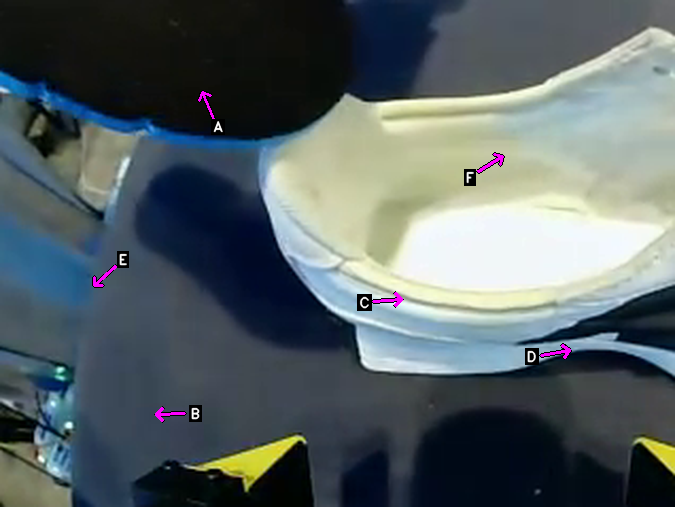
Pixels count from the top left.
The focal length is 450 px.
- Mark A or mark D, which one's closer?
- mark A
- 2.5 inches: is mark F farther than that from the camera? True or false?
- true
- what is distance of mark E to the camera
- 11.8 inches
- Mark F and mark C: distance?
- 2.7 inches
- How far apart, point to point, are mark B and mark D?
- 9.1 inches
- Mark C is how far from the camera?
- 4.8 inches
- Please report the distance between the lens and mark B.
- 9.5 inches
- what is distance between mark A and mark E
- 10.4 inches
